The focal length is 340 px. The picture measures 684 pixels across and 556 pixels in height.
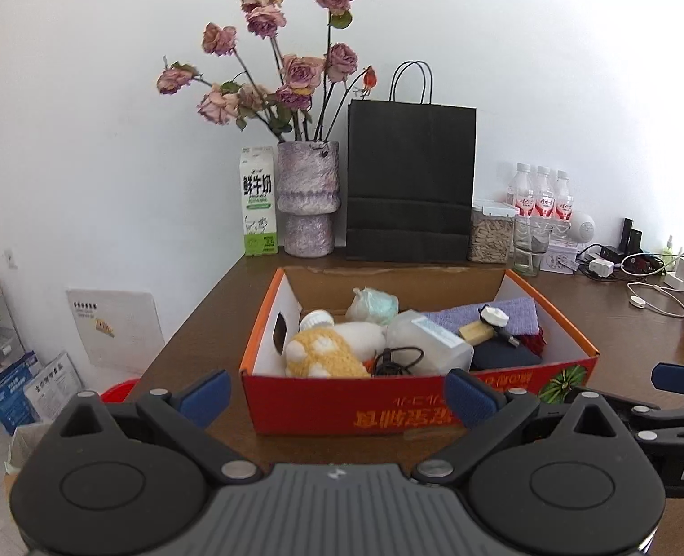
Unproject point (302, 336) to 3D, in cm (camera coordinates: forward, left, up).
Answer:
(31.8, 3.7, -5.6)

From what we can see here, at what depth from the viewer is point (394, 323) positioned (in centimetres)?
33.7

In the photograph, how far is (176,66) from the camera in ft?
1.624

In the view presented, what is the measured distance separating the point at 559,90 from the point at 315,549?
97.4 cm

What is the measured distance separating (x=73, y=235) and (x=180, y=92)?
60.3cm

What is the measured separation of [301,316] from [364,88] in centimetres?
38.2

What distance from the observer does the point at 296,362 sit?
1.009ft

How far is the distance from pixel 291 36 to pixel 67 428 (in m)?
0.835

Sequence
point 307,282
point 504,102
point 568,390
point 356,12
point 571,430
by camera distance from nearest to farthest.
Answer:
point 571,430 < point 568,390 < point 307,282 < point 356,12 < point 504,102

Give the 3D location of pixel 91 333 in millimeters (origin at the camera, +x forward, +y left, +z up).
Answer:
(991, 938, -202)

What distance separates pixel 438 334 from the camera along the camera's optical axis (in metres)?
0.307

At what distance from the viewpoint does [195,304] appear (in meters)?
0.915

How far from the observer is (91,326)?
3.211ft

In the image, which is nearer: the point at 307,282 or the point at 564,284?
the point at 307,282

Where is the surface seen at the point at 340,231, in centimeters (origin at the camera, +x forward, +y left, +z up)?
(78.7, 0.4, 11.0)

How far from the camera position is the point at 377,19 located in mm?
607

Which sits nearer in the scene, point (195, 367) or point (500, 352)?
point (500, 352)

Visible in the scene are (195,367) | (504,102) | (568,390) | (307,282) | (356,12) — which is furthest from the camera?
(504,102)

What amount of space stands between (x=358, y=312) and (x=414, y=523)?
0.358m

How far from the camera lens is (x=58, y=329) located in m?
1.006

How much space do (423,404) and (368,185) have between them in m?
0.496

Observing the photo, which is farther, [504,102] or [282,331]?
[504,102]

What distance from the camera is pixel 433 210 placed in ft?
2.183
